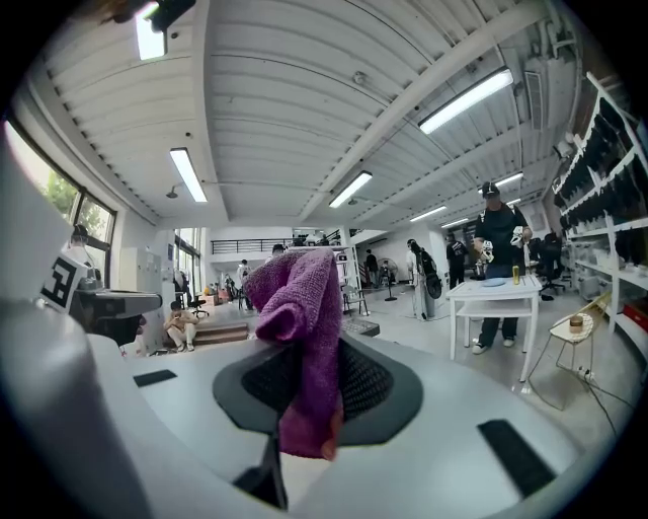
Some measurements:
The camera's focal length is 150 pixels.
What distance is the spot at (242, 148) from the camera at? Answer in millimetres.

Depth: 1747 millimetres.

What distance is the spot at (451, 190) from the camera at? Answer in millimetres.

I'd estimate 3348 millimetres.

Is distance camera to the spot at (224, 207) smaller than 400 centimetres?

Yes.

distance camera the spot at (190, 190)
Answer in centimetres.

Close to 179.3 centimetres.

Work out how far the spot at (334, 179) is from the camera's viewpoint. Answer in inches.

Its depth is about 102.0 inches.

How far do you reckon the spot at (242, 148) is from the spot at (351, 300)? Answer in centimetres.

374.2 centimetres

